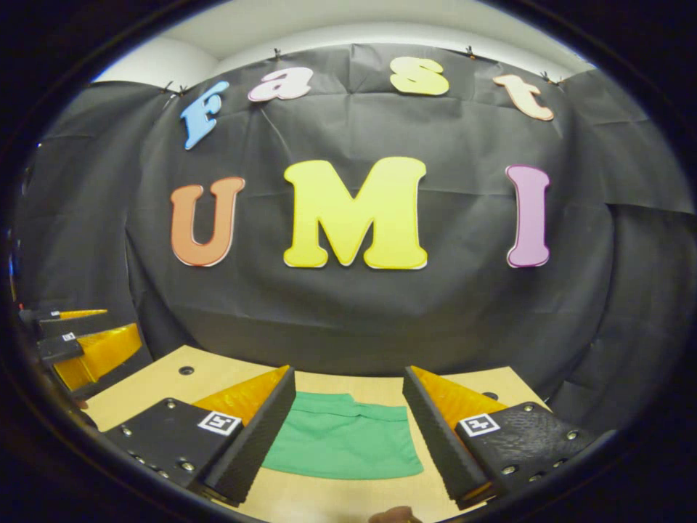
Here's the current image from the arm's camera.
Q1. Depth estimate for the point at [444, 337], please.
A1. 21.1 in.

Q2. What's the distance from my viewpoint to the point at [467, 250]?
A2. 20.0 in.

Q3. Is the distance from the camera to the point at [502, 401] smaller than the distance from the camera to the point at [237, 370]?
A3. Yes.

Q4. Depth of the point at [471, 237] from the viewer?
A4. 19.8 in.

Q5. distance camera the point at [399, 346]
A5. 21.8 in.

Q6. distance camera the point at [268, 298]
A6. 23.0 in.

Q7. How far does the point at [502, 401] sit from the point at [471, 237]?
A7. 19.0 in.

